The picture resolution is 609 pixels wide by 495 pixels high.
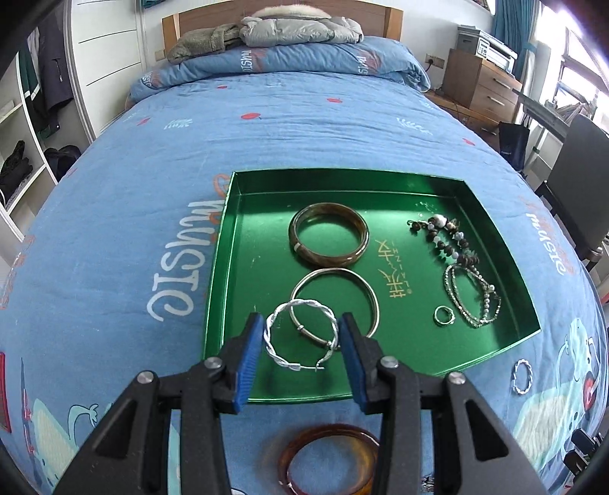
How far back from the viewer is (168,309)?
176 millimetres

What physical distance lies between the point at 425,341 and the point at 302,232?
0.499 ft

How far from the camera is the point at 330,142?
0.35m

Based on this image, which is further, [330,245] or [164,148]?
[164,148]

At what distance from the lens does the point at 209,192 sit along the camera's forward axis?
0.875 feet

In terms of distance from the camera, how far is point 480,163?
15.11 inches

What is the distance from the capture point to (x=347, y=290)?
0.19 meters

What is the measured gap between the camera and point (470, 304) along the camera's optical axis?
0.18 meters

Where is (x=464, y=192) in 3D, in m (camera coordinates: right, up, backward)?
(0.221, 0.086, -0.252)

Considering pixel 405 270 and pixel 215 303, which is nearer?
pixel 215 303

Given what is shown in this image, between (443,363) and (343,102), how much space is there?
62.5 centimetres

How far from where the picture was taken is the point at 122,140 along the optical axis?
1.415ft

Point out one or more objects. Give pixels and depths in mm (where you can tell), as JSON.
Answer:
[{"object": "bead bracelet", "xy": [445, 238]}, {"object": "ring", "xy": [444, 315]}, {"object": "green tray", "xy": [224, 274], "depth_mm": 190}, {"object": "amber bangle", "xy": [329, 457]}, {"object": "brown bangle", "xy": [328, 239]}, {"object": "twisted silver bangle", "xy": [300, 335]}]

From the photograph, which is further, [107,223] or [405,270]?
[107,223]

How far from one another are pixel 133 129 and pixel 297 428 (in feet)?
2.51

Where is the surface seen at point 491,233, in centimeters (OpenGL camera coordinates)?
(22.7, 2.7, -21.0)

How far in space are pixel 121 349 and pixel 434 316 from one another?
0.28 m

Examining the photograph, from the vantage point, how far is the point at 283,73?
2.606ft
